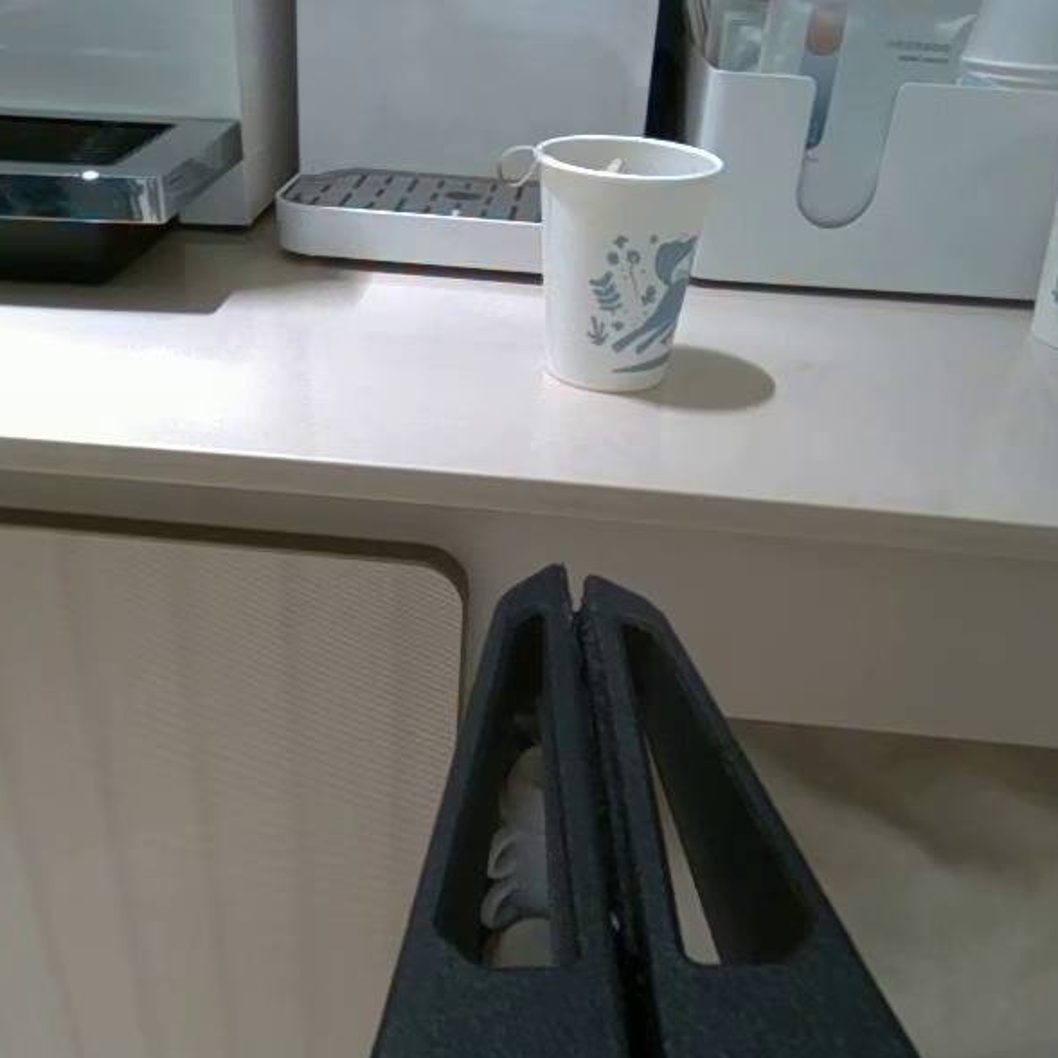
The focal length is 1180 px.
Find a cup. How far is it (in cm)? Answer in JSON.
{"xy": [628, 186], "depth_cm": 44.5}
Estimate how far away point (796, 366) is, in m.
0.539
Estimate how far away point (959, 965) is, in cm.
71.8
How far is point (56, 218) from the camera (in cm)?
53.5
